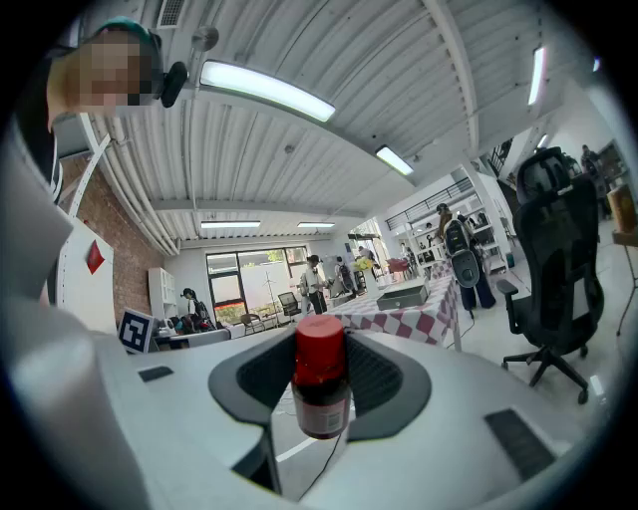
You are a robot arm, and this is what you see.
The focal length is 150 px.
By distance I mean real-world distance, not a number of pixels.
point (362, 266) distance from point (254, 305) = 4.20 m.
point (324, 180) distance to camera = 2.94 m.
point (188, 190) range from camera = 1.98 m.
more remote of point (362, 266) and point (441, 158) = Point (441, 158).
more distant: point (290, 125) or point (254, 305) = Point (254, 305).
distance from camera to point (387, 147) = 1.84 m.
